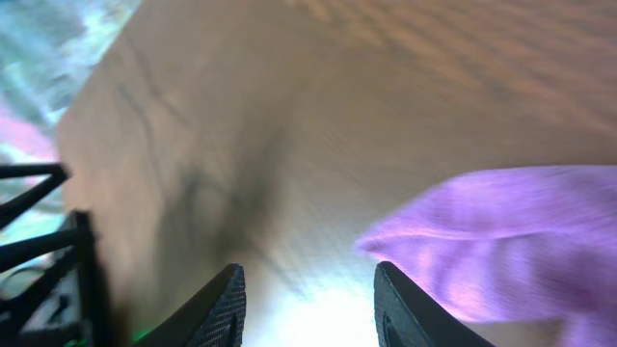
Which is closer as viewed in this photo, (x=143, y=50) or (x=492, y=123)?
(x=492, y=123)

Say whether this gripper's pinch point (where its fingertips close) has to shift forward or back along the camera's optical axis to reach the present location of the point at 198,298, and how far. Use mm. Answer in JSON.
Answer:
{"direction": "back", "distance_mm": 22}

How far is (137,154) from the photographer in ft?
1.362

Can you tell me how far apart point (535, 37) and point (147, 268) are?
0.382 m

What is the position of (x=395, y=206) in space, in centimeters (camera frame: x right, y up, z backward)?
(5.8, -2.2, -20.3)

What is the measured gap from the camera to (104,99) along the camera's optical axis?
549 millimetres

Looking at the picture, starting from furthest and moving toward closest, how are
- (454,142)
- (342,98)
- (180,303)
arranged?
(180,303) > (342,98) > (454,142)

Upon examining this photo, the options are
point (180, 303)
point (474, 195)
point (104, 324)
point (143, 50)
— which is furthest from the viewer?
point (143, 50)

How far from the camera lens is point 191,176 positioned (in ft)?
1.092

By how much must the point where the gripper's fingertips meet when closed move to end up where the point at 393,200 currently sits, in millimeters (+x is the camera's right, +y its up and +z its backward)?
(58, 17, -110)

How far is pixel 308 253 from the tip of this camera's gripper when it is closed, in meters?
0.134

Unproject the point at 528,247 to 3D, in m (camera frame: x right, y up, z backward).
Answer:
(0.114, -0.038, -0.159)

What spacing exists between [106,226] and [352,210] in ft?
1.128

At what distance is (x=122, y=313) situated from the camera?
32.2cm

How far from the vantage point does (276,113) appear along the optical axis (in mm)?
293

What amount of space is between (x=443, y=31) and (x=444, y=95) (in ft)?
0.177

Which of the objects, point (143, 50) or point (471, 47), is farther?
point (143, 50)

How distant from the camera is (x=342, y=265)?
209 millimetres

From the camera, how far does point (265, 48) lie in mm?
335

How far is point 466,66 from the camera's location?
20.8 centimetres

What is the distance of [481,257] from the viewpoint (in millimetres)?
168

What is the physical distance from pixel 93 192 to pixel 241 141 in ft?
0.950

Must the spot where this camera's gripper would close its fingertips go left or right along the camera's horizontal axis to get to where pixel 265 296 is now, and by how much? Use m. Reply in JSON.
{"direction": "left", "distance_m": 0.030}

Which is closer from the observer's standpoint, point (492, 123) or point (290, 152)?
point (492, 123)

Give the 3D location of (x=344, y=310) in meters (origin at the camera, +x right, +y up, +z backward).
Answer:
(0.025, -0.089, -0.199)

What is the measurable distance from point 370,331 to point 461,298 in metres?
0.056

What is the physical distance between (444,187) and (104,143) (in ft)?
1.652
